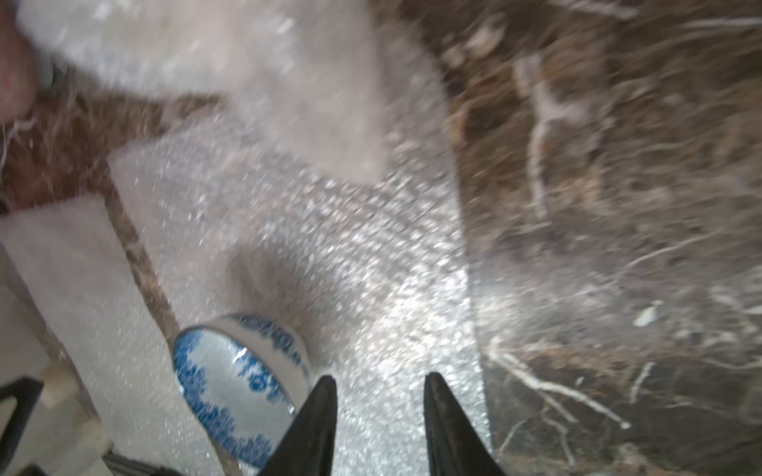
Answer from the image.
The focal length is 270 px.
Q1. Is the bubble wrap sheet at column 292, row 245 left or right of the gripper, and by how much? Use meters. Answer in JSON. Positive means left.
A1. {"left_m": 0.067}

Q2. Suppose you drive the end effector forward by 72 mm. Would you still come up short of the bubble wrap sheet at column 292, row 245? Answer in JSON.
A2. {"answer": true}

